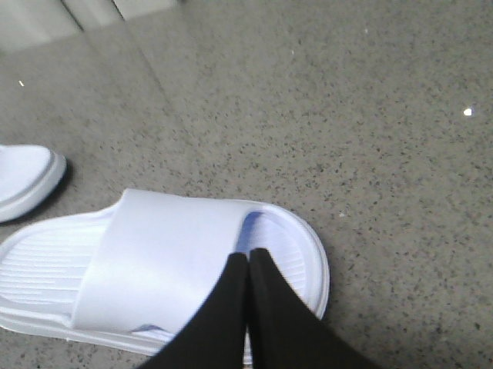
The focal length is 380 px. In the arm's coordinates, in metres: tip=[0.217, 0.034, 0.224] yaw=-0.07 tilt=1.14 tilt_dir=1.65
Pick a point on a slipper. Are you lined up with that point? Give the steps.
Slipper: at (31, 169)
Where the gripper would land, going straight down: below the picture
Offset right in the picture ≈ -0.215 m
Offset up in the picture ≈ 0.177 m
Picture right, in the arm's axes = (cos(yaw), sin(yaw)) = (cos(-0.07), sin(-0.07)) = (0.998, -0.070)
Picture up, in the arm's axes = (-sin(yaw), cos(yaw)) = (0.070, 0.998)
Move = offset right × picture right + offset up × picture up = -0.215 × (0.998, -0.070) + 0.177 × (0.070, 0.998) = (-0.202, 0.192) m
Goal = tip + move = (0.217, 0.034) + (-0.202, 0.192) = (0.015, 0.226) m
Distance to move = √((-0.202)² + 0.192²) = 0.279 m
Lined up (within 0.02 m)? 0.279 ≥ 0.02, so no
